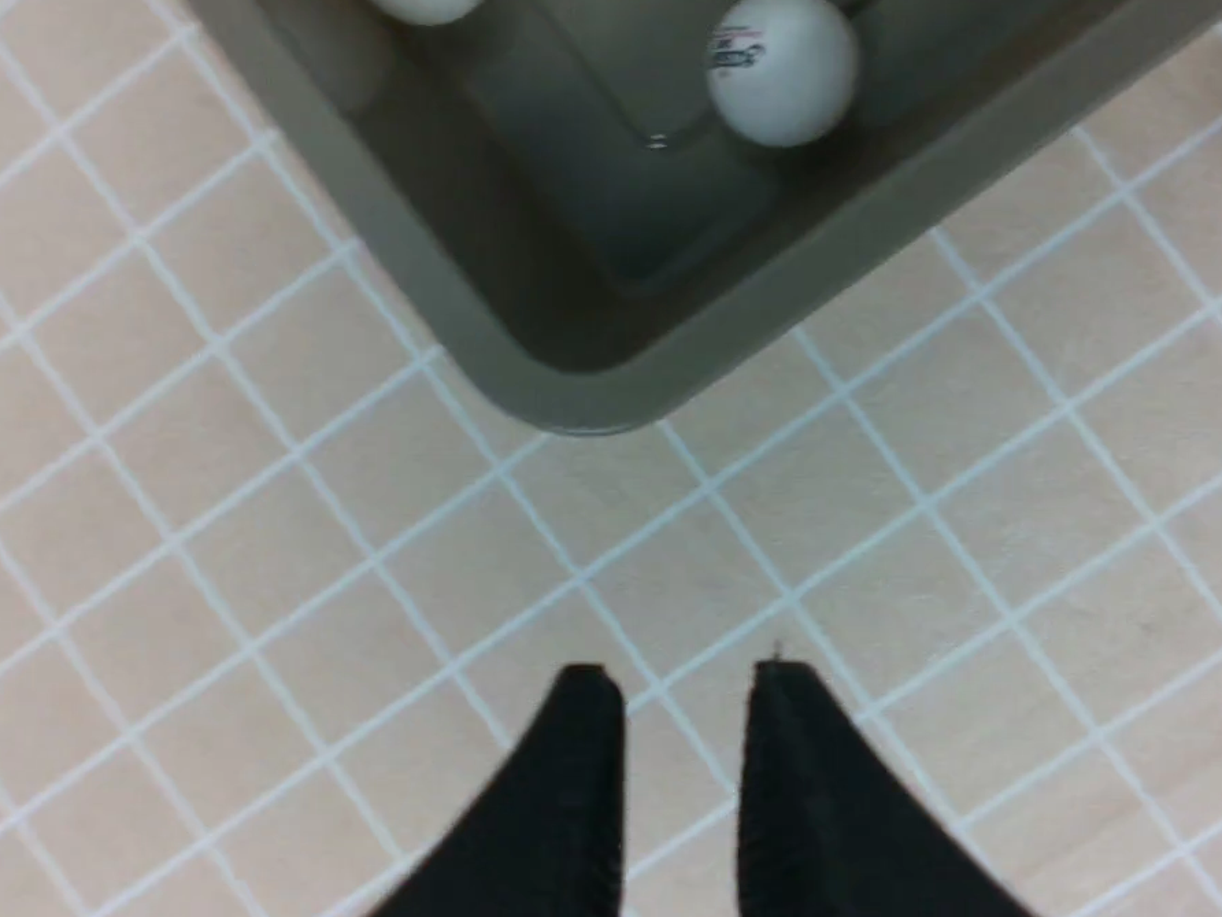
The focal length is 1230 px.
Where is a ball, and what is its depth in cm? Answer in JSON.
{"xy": [781, 58], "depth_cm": 31.4}
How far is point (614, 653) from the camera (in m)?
0.362
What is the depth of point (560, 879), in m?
0.079
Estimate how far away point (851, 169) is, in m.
0.339
